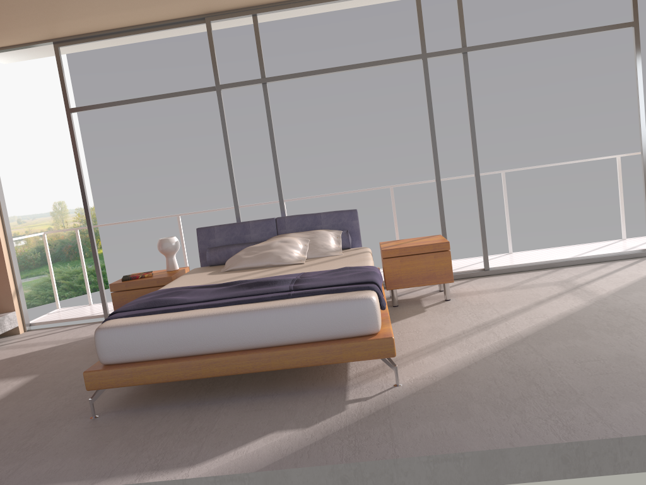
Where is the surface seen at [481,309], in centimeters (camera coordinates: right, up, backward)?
(136, -58, -481)

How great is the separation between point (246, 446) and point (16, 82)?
23.6 m

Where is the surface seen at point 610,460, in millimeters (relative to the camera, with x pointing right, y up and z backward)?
(1287, -971, -2500)

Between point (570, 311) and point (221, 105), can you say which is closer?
point (570, 311)

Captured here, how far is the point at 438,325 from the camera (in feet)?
14.8

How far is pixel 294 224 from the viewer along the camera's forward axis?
5.70 meters

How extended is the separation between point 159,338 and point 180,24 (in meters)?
3.87

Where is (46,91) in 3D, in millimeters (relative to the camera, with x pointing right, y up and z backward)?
(-11290, 6155, -22885)

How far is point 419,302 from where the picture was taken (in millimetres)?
5340

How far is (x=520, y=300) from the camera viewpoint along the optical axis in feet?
16.2

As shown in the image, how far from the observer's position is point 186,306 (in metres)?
3.71

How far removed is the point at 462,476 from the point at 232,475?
3.49ft

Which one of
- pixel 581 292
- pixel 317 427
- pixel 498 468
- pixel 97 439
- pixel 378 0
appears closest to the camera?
pixel 498 468

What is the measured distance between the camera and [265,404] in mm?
3400

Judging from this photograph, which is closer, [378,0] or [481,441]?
[481,441]

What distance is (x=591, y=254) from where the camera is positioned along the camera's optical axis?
239 inches

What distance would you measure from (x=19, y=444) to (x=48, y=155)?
22265mm

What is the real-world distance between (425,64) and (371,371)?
3.52 m

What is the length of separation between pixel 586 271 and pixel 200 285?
3837 mm

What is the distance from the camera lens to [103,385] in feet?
11.6

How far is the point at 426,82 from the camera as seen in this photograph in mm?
5858

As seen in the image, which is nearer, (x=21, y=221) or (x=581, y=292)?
(x=581, y=292)

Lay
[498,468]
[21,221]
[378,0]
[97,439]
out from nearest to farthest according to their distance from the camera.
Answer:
1. [498,468]
2. [97,439]
3. [378,0]
4. [21,221]
